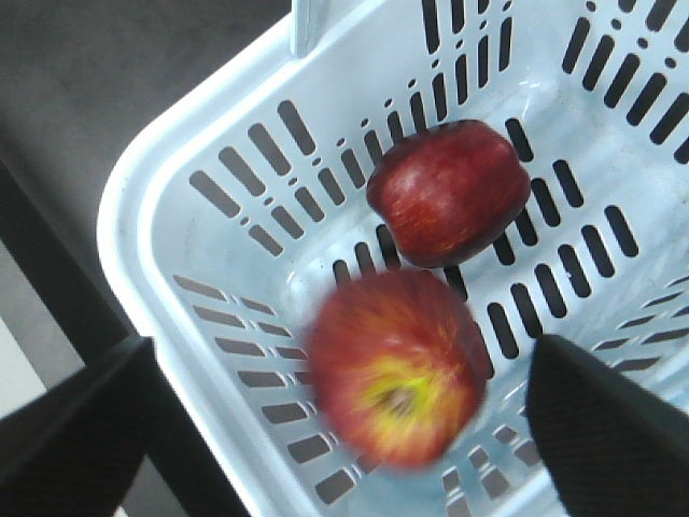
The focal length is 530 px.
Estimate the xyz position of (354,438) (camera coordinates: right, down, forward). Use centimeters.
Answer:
(0.4, 8.3, 22.6)

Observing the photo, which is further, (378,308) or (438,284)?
(438,284)

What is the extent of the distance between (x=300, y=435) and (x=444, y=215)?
120 millimetres

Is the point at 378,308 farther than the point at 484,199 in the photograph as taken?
No

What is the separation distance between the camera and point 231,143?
218 millimetres

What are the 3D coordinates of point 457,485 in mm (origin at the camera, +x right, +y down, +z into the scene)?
(48, 105, 233)

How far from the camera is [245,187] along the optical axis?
244 millimetres

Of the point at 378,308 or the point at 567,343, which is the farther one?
the point at 378,308

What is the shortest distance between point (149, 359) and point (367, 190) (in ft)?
0.617

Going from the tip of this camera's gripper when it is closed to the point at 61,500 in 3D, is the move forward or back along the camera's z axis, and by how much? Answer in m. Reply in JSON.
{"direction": "back", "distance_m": 0.040}

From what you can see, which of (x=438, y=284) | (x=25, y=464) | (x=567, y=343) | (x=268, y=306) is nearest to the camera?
(x=25, y=464)

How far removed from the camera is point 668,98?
27.9 centimetres

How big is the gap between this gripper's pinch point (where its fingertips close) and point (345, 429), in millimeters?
117

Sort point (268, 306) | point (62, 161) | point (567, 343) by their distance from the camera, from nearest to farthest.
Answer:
point (567, 343) < point (268, 306) < point (62, 161)

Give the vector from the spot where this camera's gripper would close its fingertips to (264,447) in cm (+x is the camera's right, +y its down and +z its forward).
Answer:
(-2.8, 4.1, 6.6)

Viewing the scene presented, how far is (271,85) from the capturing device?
0.211 metres

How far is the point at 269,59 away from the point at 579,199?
222mm

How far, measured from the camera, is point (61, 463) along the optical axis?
81 millimetres

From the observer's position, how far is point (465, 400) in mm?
221

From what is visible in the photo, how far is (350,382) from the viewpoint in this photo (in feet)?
0.716

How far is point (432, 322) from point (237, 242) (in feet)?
0.349

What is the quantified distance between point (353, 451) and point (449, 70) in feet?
0.621

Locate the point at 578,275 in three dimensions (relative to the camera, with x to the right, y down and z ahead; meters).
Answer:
(0.141, 0.021, 0.327)

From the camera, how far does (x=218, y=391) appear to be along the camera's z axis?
0.641 feet

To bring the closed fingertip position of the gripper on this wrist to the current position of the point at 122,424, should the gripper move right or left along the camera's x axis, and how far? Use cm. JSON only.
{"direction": "left", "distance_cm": 4.2}

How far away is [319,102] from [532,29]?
0.141m

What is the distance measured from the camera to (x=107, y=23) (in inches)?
17.85
